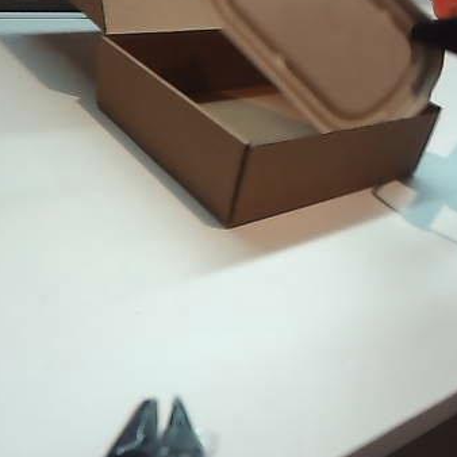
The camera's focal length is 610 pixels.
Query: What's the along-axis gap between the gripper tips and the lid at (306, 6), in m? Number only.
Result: 0.414
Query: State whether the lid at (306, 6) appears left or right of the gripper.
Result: right
